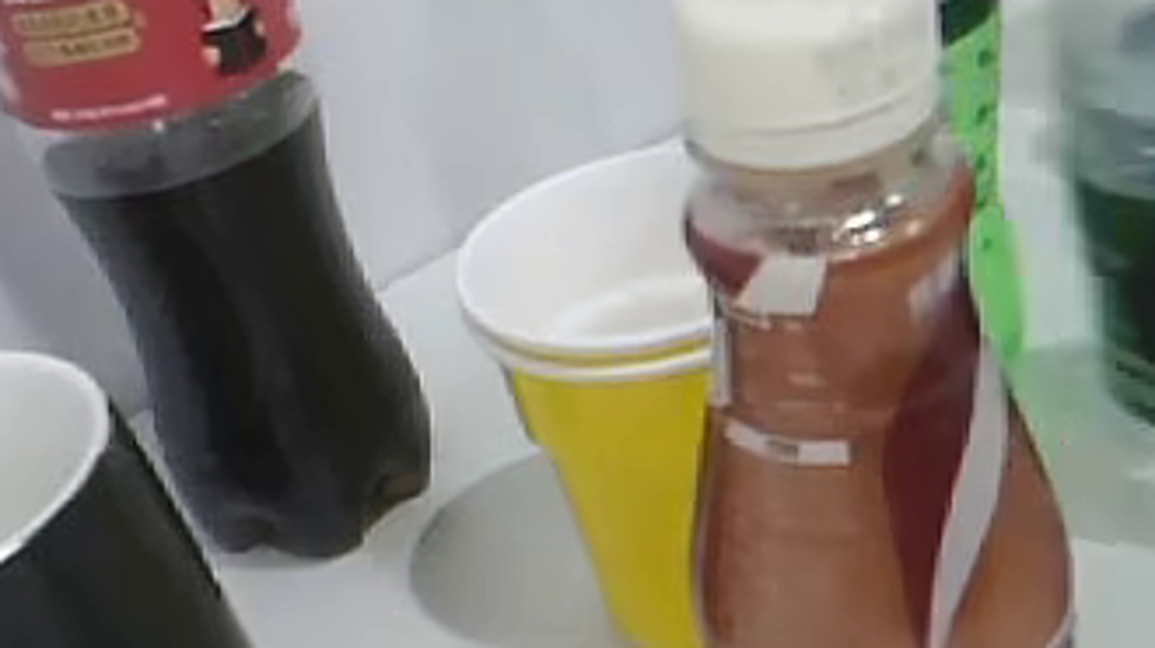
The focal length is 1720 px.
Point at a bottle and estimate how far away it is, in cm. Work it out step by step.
Location: (883, 534)
Edge pixels: (709, 426), (1003, 383)
Size in pixels = sqrt((1003 - 709)^2 + (426 - 383)^2) = 297 px
Actual size ≈ 3.9 cm
Depth = focal length * actual size / size in pixels = 1720 * 3.9 / 297 = 22.6 cm
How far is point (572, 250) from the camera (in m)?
0.334
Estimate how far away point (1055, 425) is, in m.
0.382
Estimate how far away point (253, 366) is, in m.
0.368
